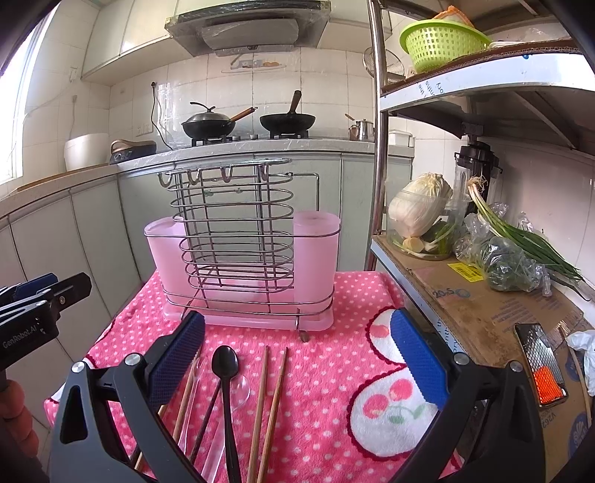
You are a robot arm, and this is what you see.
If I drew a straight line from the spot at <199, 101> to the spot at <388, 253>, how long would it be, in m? ~1.568 meters
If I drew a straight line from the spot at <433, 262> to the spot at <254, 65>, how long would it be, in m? ~1.610 meters
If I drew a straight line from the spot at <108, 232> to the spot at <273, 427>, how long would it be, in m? ~1.183 meters
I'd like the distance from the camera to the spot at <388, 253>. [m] ~0.515 meters
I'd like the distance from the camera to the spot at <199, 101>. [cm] ~126.8 centimeters
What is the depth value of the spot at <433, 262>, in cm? ~45.3 centimeters
